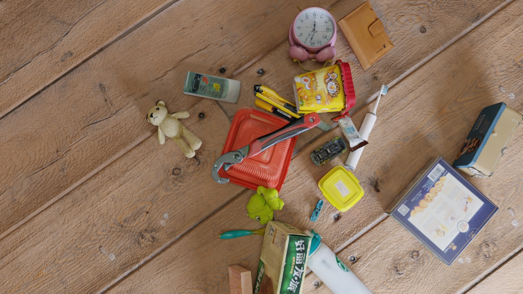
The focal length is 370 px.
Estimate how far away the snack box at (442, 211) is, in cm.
87.5
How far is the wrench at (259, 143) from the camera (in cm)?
82.3
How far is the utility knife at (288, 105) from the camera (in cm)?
90.7
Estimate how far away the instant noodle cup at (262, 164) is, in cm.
86.9
